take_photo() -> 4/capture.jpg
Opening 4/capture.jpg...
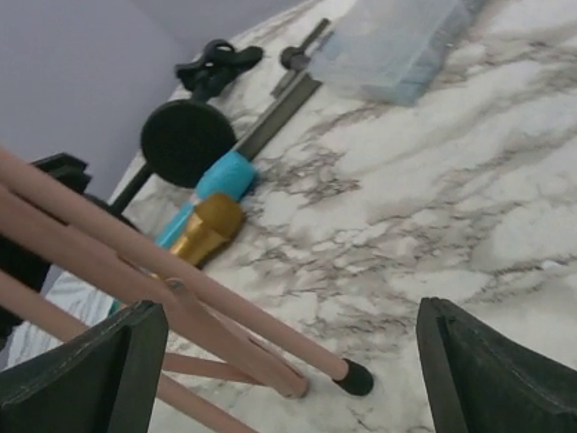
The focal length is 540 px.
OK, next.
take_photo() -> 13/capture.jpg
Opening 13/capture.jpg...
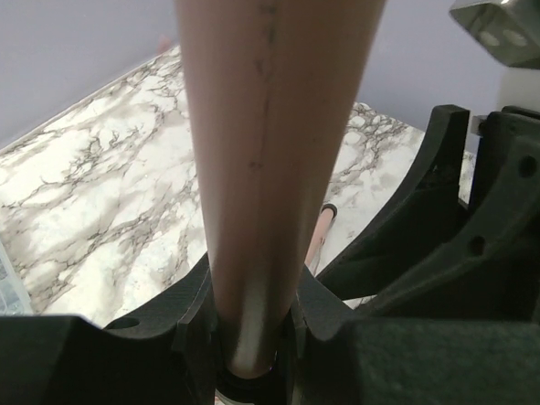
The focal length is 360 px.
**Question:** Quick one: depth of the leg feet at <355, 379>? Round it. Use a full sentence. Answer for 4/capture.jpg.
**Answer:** The distance between the lens and the leg feet at <355, 379> is 34 cm.

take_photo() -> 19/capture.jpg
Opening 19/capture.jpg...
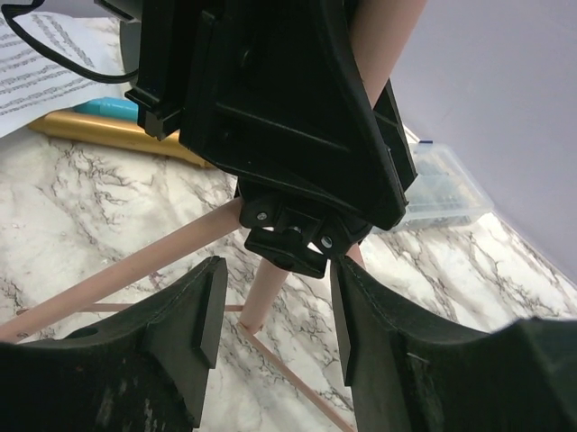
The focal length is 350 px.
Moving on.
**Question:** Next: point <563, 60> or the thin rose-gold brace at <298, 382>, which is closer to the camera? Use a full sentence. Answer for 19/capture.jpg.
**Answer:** Of point <563, 60> and the thin rose-gold brace at <298, 382>, nearest the camera position is the thin rose-gold brace at <298, 382>.

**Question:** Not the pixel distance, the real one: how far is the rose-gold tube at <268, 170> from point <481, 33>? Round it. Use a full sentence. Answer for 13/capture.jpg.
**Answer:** The distance from the rose-gold tube at <268, 170> to point <481, 33> is 16 cm.

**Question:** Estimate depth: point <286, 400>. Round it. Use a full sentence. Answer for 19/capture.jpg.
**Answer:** The camera is separated from point <286, 400> by 31 cm.

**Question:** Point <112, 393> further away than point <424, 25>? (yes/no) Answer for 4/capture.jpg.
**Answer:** no

